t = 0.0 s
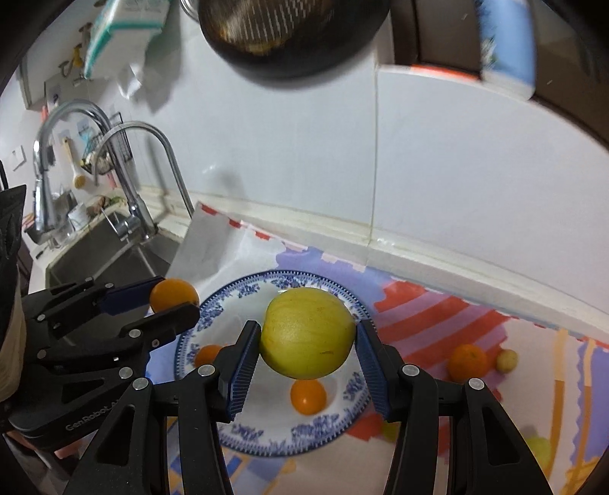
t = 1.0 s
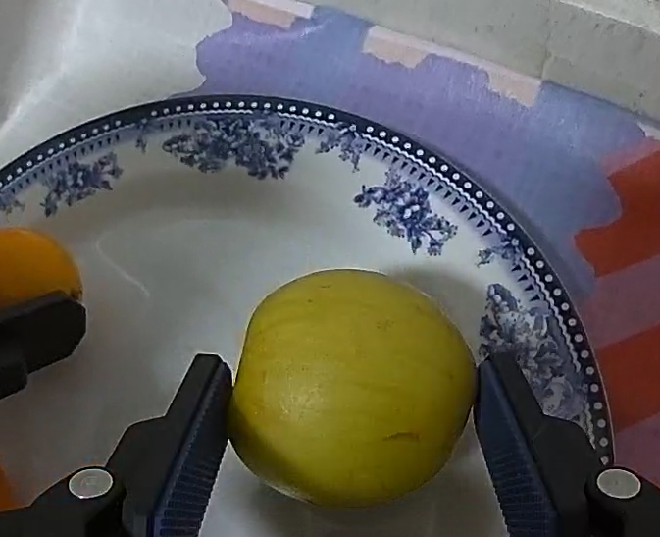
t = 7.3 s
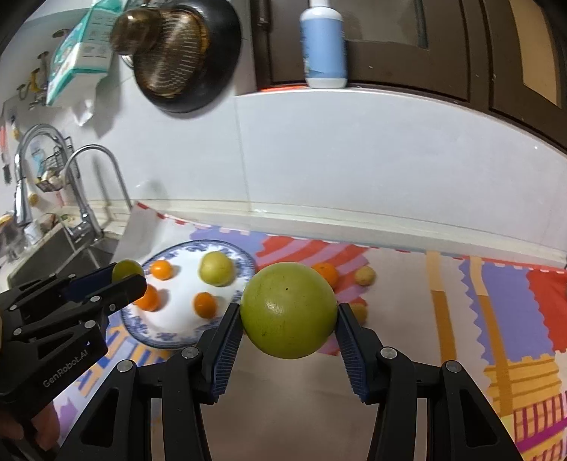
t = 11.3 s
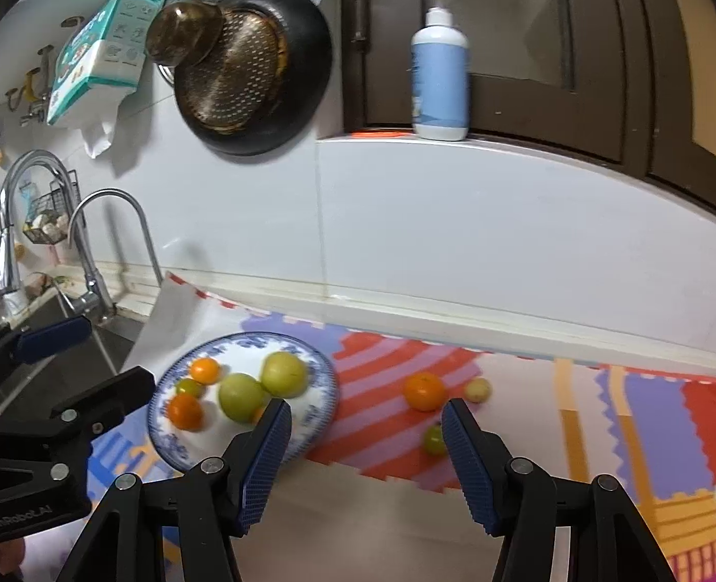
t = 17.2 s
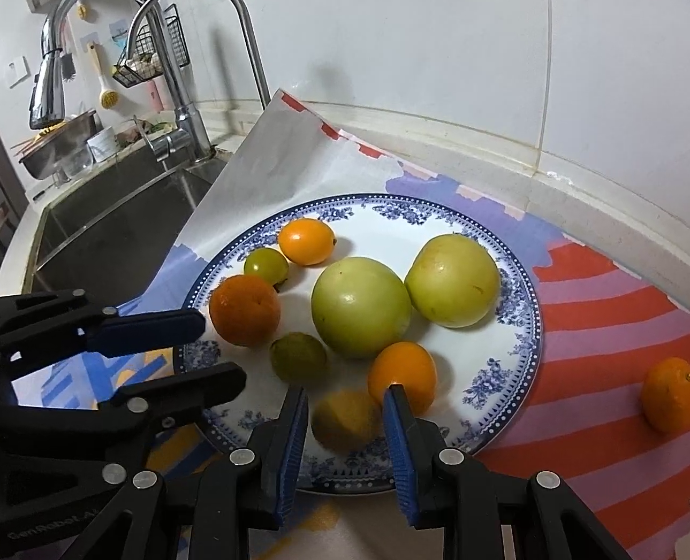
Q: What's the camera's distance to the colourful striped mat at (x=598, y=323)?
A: roughly 6.4 inches
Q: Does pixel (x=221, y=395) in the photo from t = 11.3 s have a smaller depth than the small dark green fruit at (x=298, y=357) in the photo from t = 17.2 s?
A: no
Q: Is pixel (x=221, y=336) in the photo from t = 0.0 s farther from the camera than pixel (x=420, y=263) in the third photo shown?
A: no
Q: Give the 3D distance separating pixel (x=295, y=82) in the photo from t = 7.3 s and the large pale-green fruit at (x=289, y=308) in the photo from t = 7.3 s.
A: roughly 14.6 inches
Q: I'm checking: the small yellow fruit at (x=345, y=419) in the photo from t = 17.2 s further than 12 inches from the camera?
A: no
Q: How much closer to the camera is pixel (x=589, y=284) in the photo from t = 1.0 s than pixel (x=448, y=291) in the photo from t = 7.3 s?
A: 4.5 inches
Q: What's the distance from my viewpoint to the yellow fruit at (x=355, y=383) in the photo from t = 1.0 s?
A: roughly 4.0 inches
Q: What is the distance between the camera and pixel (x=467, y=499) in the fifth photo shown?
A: roughly 2.3 inches
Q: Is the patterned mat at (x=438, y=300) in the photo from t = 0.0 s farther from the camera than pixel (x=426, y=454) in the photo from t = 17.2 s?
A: yes
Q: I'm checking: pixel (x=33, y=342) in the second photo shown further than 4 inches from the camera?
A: yes
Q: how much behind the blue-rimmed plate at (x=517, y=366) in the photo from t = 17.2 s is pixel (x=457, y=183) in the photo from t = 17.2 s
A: roughly 5.0 inches
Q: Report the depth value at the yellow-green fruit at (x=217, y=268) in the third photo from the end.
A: roughly 11.8 inches
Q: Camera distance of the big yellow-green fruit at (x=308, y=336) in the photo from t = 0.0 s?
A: roughly 3.9 inches
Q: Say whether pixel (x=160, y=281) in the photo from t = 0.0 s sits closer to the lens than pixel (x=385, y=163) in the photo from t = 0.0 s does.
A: yes
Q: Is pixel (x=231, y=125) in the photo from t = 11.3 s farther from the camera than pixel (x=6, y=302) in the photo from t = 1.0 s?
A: yes
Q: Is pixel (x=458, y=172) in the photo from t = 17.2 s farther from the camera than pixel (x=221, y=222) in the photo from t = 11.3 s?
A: no
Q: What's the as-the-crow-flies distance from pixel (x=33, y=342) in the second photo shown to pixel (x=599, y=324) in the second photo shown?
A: roughly 5.7 inches
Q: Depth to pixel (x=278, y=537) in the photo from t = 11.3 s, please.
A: roughly 7.3 inches
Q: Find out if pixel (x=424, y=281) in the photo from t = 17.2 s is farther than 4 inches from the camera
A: yes
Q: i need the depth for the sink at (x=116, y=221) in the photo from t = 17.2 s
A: roughly 17.2 inches
